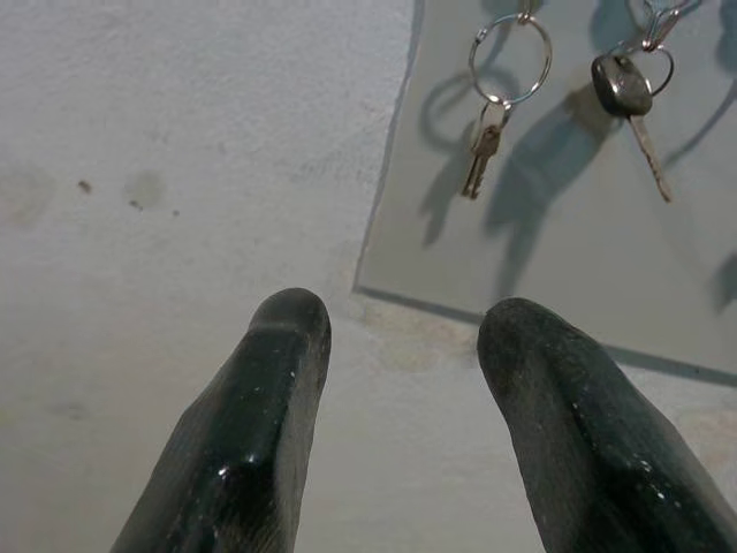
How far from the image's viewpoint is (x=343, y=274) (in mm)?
294

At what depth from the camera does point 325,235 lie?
28.6 cm

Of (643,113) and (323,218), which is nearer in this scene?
(643,113)

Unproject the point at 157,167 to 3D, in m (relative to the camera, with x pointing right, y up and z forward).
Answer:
(-0.132, 0.067, 0.283)

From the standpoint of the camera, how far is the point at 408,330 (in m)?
0.305

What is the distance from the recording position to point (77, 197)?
0.972 ft

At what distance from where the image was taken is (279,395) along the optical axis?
0.211ft

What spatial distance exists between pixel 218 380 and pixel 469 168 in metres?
0.217

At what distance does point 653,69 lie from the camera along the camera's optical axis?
230 mm

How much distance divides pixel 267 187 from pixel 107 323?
0.163m

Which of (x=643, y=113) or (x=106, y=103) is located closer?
(x=643, y=113)

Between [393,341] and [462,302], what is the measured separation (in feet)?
0.176

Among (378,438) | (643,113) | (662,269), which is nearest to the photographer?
(643,113)

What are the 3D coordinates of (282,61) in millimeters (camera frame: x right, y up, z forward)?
(-49, 117, 252)

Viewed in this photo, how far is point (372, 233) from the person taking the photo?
0.281 meters

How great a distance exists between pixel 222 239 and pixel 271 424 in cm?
25.3

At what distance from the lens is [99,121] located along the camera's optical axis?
27.6cm

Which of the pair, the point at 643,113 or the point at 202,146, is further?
the point at 202,146

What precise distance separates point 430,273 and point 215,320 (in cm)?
15.1

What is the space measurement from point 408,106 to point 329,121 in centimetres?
4.5

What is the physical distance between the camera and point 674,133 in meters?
0.240

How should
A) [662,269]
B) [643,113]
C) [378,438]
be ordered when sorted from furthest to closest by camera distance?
[378,438] > [662,269] > [643,113]

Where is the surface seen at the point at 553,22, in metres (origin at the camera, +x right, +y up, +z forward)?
(0.089, 0.125, 0.226)
